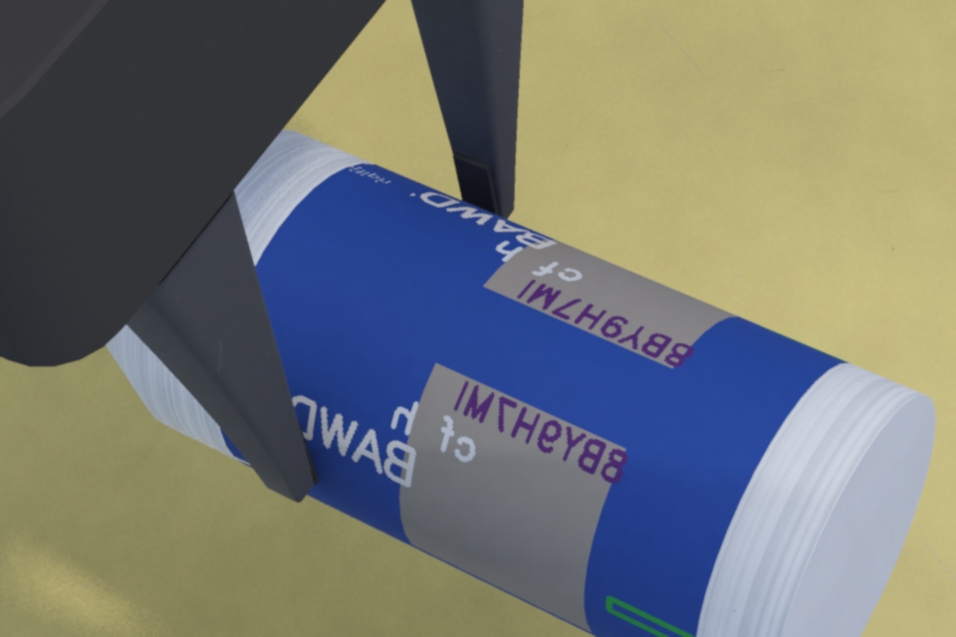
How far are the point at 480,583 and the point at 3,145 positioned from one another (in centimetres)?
27.1

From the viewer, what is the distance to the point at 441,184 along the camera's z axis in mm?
596

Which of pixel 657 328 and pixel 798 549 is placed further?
pixel 657 328

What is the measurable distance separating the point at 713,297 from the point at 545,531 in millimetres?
172

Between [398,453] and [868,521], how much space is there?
85mm

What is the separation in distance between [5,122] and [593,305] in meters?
0.151

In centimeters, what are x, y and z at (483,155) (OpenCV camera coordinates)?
(0.1, -3.1, 46.3)

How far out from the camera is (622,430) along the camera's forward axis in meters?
0.418

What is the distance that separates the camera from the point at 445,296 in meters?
0.437

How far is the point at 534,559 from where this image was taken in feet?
1.408

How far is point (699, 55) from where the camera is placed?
0.608 metres

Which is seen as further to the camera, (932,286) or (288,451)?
(932,286)

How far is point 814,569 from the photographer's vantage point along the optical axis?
0.407m

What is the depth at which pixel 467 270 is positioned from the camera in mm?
440

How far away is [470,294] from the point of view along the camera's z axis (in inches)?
17.18

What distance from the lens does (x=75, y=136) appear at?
321mm

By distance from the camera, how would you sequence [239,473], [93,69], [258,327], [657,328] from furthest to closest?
[239,473] → [657,328] → [258,327] → [93,69]

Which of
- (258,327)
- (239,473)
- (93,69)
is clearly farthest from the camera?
(239,473)

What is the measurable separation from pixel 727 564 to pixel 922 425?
0.053 m

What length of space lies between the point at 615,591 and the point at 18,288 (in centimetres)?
13.6

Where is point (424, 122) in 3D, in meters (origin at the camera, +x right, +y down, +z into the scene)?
(-0.013, -0.049, 0.602)

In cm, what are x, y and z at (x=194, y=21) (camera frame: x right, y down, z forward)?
(-3.9, -4.1, 33.5)

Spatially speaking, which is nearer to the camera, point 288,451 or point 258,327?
point 258,327
